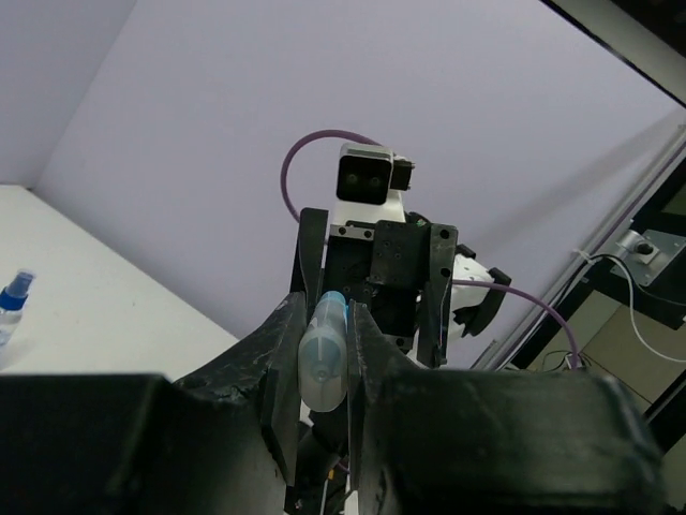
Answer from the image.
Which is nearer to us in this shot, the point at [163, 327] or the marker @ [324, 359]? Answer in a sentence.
Of the marker @ [324, 359] and the point at [163, 327], the one nearer the lens is the marker @ [324, 359].

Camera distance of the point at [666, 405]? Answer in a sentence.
From where the picture was taken, the point at [666, 405] is about 306.9 centimeters away.

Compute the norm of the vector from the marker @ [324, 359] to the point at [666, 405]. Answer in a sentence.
The 3D distance between the marker @ [324, 359] and the point at [666, 405] comes to 393.2 centimeters.

